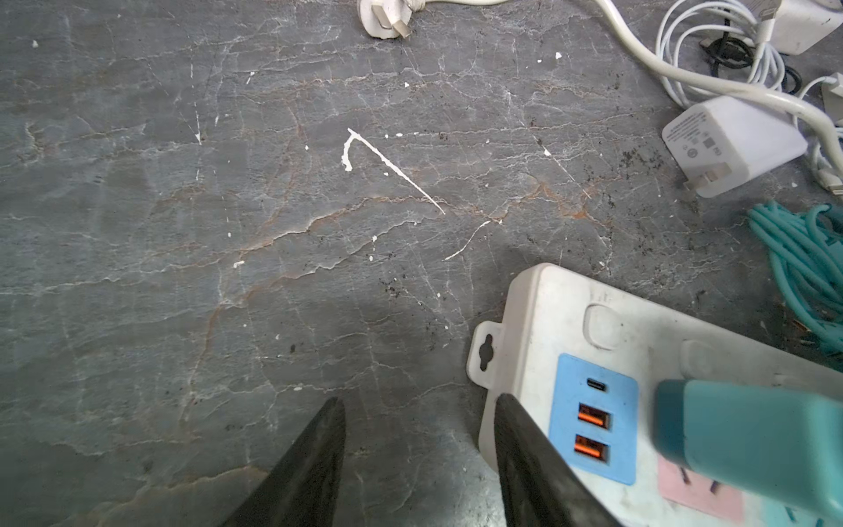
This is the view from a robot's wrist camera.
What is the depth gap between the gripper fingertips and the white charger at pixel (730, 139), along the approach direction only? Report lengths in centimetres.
10.7 centimetres.
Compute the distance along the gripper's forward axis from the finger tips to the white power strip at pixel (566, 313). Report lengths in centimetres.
3.3 centimetres.
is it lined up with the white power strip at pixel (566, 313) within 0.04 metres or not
No.
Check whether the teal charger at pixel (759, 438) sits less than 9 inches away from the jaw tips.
Yes.
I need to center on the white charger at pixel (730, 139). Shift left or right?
Right.
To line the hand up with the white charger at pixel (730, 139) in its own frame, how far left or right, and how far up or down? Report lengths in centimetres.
Right: 17.2 centimetres, up: 6.5 centimetres.
